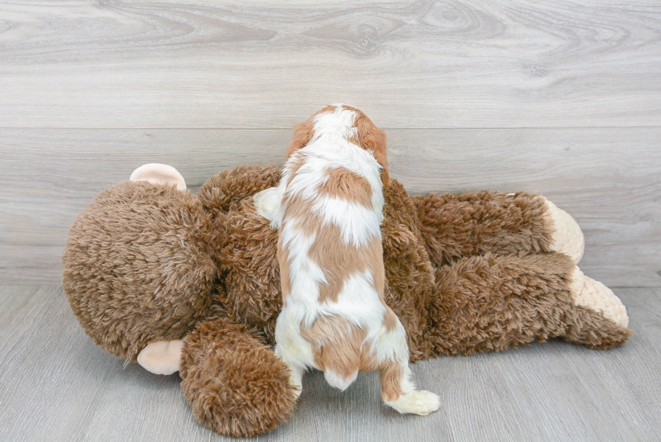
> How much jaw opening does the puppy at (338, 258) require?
About 10.7 cm across.
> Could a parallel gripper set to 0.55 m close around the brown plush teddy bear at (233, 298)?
yes
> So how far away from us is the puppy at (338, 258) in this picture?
That's 77.6 cm.
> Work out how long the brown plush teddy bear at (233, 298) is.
Estimated 63.5 cm.
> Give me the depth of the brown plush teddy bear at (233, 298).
Close to 87.0 cm.
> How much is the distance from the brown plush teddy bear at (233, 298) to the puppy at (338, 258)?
The distance is about 16.2 cm.
